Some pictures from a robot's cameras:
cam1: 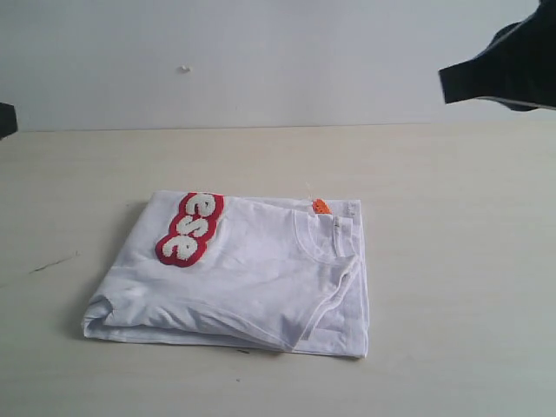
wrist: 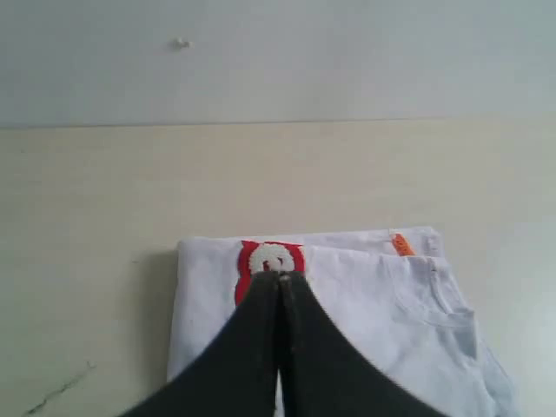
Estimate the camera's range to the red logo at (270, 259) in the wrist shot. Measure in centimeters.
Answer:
42.7
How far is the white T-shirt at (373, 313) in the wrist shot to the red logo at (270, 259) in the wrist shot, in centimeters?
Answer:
11.8
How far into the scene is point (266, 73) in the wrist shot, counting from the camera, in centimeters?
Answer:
58.8
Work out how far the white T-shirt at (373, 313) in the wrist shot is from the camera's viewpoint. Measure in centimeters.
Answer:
43.4
